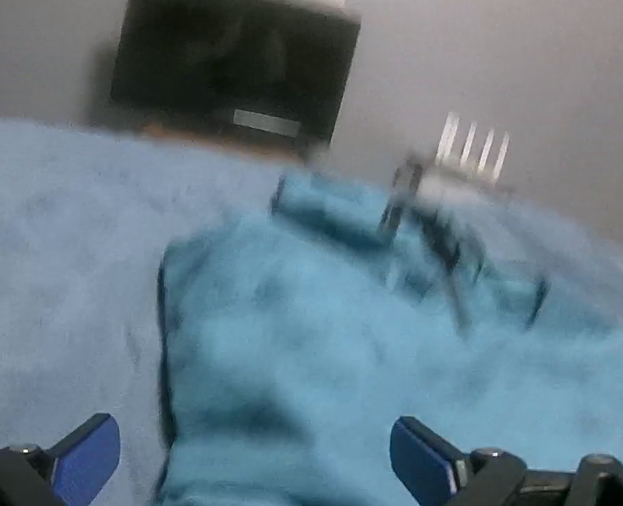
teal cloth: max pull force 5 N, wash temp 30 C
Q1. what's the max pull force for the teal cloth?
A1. The max pull force for the teal cloth is 5 N.

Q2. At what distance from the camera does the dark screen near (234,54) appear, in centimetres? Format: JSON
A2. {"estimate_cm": 162.5}

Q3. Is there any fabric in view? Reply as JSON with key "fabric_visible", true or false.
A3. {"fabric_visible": true}

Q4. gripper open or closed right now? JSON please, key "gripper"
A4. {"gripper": "open"}

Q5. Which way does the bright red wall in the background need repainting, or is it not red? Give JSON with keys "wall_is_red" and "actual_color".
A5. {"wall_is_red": false, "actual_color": "grey"}

